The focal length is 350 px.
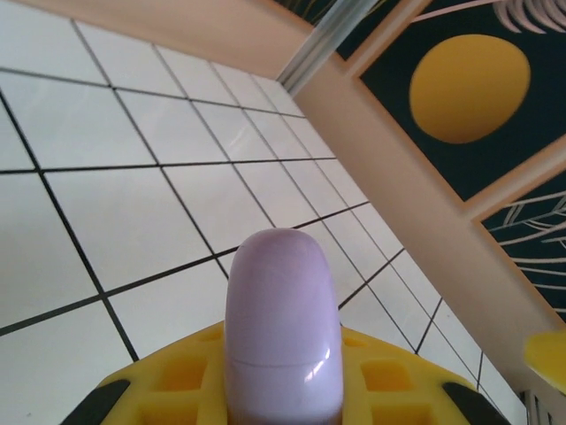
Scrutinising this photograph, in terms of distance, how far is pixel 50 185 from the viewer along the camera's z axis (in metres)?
0.238

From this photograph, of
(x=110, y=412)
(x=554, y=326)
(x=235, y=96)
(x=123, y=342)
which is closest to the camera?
(x=110, y=412)

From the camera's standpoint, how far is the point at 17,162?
0.231 meters

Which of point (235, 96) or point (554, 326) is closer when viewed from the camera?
point (235, 96)

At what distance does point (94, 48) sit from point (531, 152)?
2.057 feet

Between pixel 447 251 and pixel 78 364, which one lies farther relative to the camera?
pixel 447 251

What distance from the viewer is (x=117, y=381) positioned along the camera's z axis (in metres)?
0.068

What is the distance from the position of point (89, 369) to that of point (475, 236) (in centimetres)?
61.2

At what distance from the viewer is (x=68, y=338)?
19.0cm

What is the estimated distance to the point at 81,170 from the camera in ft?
0.860

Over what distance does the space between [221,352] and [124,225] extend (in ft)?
0.684

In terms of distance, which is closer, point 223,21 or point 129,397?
point 129,397

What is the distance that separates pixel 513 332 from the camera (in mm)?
595

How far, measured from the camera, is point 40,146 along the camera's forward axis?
25.0 cm

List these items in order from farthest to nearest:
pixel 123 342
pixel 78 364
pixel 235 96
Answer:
1. pixel 235 96
2. pixel 123 342
3. pixel 78 364

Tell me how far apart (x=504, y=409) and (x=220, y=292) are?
0.464 metres

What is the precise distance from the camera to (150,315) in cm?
23.0

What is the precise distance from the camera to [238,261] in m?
0.075

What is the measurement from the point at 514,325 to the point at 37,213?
0.690 meters

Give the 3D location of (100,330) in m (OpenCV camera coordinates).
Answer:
(-0.106, 0.068, 0.203)

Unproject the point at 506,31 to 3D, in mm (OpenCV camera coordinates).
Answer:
(355, -288, 545)

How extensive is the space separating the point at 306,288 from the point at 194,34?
540 mm

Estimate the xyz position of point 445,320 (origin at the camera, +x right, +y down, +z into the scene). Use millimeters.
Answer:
(250, 162, 529)
